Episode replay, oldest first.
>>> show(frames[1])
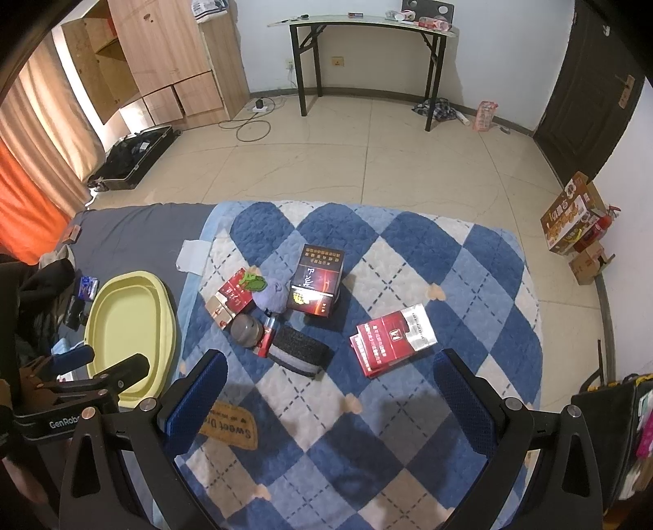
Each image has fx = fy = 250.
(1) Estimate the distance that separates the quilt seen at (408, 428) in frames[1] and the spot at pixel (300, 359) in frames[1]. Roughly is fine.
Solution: about 188 mm
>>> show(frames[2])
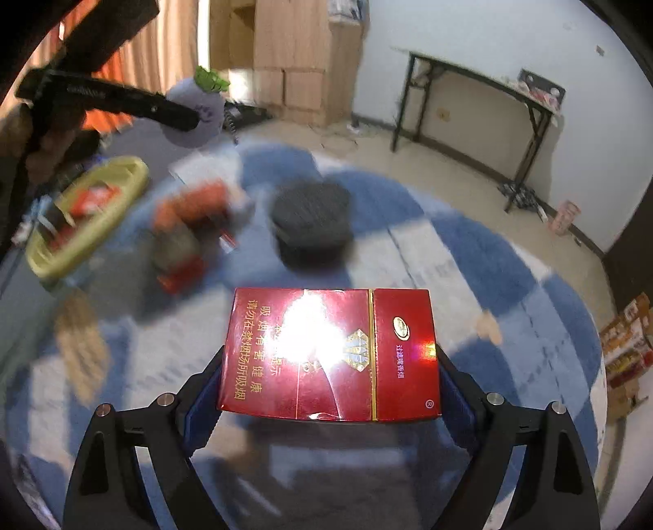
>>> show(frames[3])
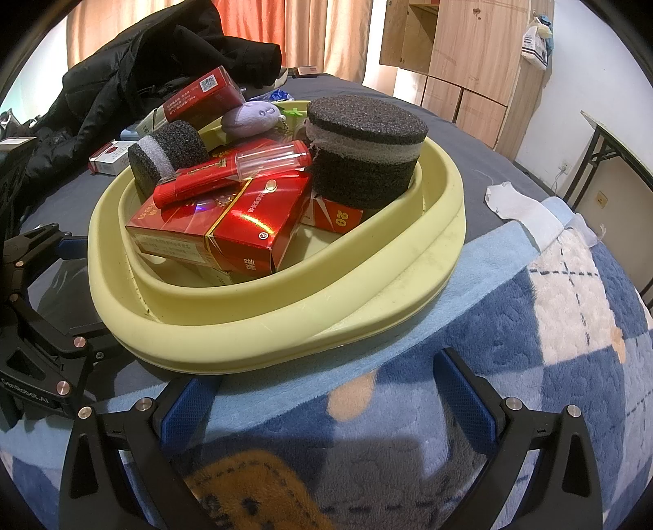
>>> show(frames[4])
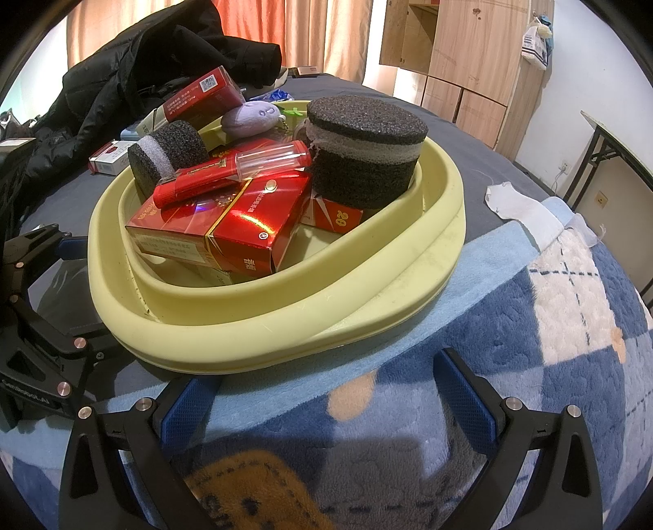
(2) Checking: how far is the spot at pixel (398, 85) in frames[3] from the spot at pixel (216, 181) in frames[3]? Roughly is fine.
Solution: about 2182 mm
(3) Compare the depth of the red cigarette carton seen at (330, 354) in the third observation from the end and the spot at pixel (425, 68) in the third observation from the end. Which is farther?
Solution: the spot at pixel (425, 68) in the third observation from the end
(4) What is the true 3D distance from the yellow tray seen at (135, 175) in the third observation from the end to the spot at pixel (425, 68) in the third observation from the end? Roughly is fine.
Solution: about 1699 mm
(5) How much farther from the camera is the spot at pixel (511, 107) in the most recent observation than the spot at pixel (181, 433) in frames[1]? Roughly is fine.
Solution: 863 mm
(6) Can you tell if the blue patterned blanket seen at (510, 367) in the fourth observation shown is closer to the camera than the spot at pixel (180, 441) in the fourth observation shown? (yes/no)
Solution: no
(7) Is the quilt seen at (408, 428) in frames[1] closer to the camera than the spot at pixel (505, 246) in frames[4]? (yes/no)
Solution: no
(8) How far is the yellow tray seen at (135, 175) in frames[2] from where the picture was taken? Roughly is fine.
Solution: about 272 mm
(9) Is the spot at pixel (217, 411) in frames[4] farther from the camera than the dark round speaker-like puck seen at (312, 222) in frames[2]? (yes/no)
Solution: no
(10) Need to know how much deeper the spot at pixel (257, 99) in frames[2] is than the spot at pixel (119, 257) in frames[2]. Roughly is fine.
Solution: about 1387 mm
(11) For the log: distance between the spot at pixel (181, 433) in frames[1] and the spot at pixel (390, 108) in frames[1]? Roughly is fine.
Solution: about 1792 mm
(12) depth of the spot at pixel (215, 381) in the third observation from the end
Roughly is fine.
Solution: about 87 mm
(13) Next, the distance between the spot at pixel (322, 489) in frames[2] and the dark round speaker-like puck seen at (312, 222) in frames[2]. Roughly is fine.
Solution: about 172 mm
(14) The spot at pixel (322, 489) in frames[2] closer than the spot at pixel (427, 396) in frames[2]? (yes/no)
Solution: no
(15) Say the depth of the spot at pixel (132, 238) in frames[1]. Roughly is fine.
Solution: about 488 mm
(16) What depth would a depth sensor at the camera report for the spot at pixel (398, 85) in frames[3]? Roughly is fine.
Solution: about 1577 mm
